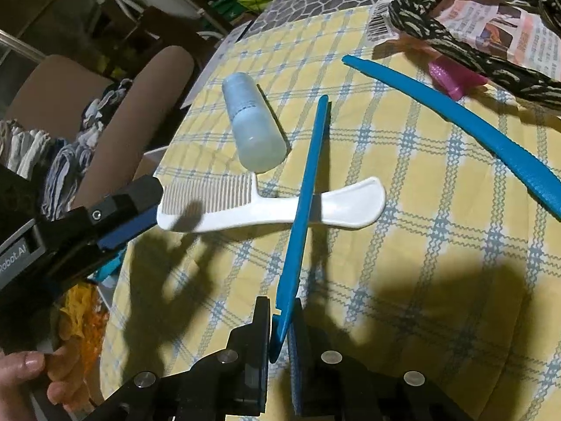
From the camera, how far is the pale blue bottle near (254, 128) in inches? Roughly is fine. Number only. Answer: 7
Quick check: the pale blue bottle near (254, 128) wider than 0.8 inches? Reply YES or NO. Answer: YES
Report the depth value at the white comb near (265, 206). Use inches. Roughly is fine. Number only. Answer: 6
